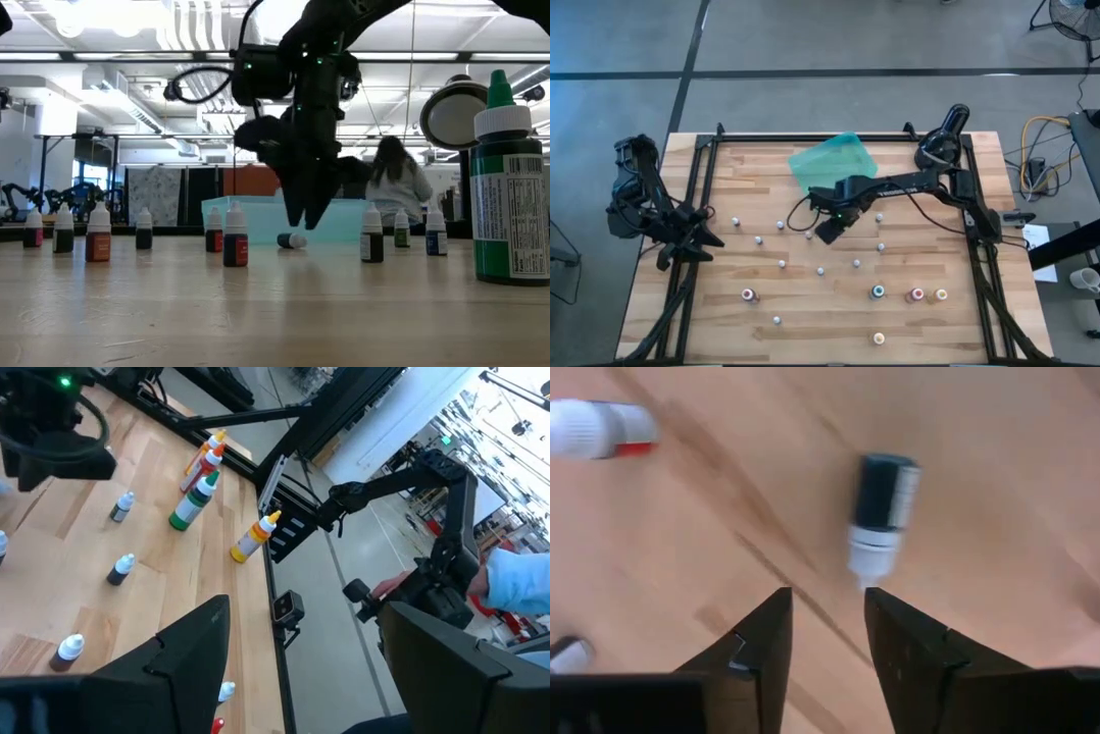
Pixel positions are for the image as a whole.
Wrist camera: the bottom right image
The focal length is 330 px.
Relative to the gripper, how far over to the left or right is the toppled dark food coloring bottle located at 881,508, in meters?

Right 0.017 meters

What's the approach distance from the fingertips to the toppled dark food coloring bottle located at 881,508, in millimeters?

Roughly 17 millimeters

